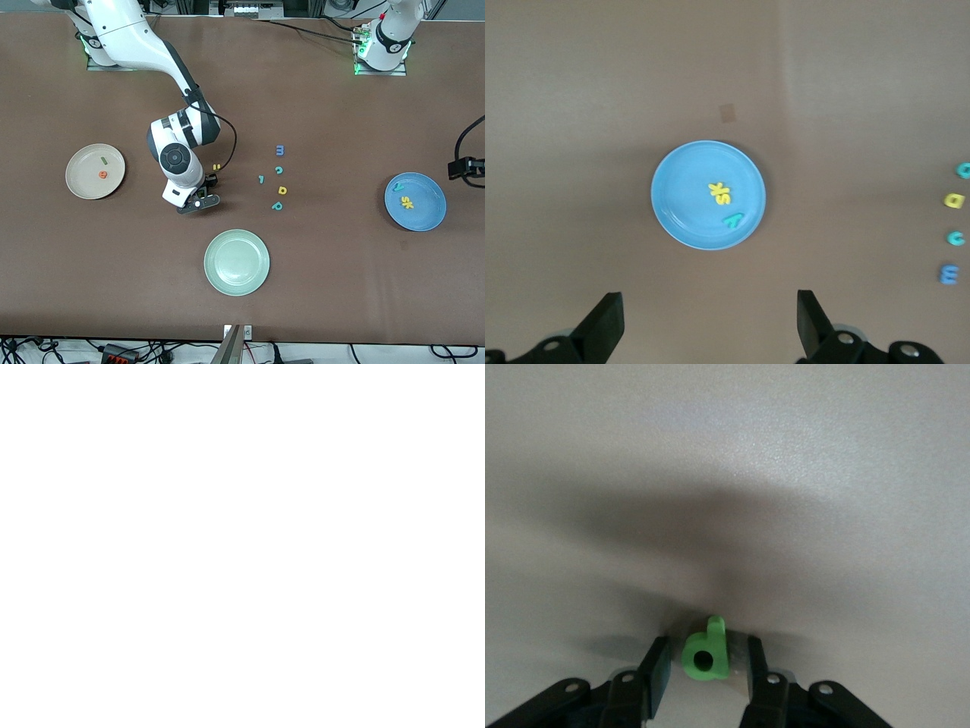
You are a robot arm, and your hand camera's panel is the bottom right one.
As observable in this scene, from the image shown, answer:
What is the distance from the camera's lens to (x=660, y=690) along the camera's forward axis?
140 mm

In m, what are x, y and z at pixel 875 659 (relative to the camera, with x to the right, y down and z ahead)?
(0.078, 0.060, 0.154)

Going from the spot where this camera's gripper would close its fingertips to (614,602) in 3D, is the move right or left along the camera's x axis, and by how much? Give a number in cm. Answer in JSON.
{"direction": "left", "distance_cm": 4.9}

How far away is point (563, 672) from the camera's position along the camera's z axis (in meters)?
0.16

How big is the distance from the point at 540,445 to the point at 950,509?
0.20 metres

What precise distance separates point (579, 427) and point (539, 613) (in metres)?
0.10

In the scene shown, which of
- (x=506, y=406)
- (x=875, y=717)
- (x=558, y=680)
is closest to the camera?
(x=875, y=717)

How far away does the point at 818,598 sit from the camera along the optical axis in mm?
148

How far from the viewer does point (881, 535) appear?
0.461 feet

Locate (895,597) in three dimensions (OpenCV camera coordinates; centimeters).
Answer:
(8.4, 2.5, 14.7)

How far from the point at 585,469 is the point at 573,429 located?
18mm

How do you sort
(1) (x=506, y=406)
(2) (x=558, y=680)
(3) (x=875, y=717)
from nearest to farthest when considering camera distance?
(3) (x=875, y=717)
(1) (x=506, y=406)
(2) (x=558, y=680)

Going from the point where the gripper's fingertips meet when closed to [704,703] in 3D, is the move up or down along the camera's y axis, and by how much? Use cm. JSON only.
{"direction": "down", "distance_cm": 2.8}

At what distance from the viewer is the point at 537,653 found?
160 mm

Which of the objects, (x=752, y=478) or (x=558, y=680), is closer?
(x=752, y=478)

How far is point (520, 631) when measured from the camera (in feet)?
0.52

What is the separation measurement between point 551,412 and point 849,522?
14.8cm

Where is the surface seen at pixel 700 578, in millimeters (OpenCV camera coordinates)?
(-15, 16, 148)

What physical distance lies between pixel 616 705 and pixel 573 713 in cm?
1.9

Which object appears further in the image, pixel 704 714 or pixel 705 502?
pixel 704 714

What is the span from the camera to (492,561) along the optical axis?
0.490 feet

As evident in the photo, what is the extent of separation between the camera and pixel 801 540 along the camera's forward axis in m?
0.14

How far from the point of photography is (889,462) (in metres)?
0.13

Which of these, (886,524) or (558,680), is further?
(558,680)

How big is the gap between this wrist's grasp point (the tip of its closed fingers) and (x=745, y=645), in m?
0.02

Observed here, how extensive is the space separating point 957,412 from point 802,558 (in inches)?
3.66

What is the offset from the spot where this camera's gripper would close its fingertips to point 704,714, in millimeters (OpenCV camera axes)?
(-3, 35, 1)
